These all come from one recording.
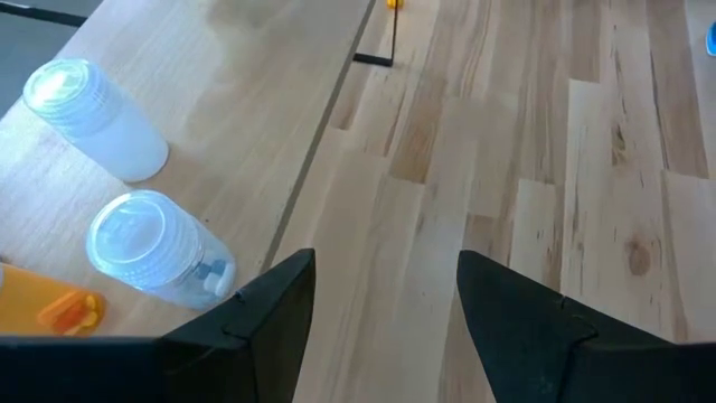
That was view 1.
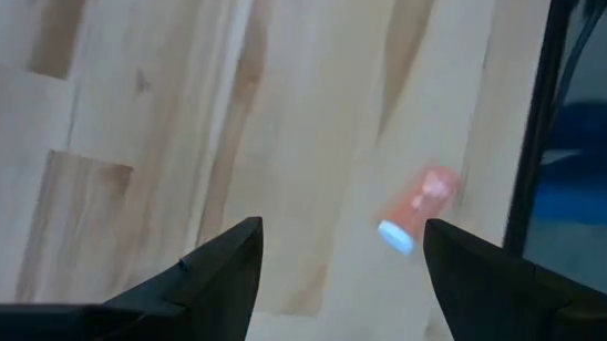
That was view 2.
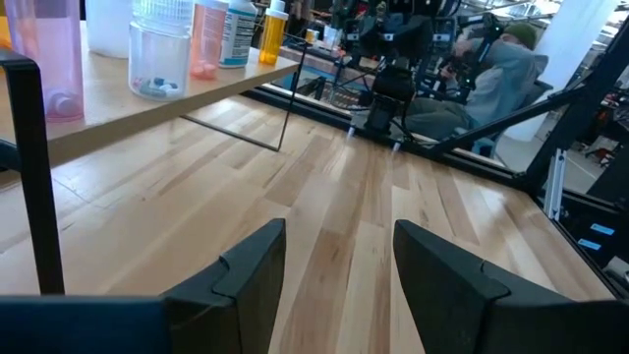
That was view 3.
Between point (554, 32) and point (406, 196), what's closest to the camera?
Point (406, 196)
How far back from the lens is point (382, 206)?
Around 18.9 inches
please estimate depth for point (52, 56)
Around 5.2 inches
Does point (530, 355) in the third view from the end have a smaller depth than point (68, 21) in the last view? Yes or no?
Yes
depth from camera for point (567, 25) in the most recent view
Around 113.1 inches
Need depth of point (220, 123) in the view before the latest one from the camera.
Around 8.9 inches
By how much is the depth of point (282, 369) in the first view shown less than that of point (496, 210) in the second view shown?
8.3 inches
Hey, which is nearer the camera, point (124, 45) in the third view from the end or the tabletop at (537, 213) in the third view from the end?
Point (124, 45) in the third view from the end
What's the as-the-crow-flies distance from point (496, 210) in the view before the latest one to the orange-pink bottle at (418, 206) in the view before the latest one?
Around 2.9 inches
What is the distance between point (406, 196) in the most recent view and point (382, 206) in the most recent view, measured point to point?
Around 3.0 inches
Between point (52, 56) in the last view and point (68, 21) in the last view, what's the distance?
Around 0.6 inches
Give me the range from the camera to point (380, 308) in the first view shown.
Around 12.3 inches
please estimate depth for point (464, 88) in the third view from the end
Around 16.3 inches
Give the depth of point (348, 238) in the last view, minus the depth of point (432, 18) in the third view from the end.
-3.2 inches
